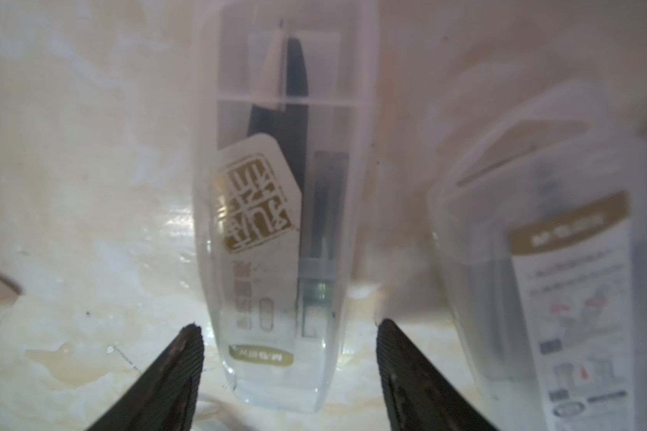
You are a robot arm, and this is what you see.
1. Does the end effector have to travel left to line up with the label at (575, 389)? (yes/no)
No.
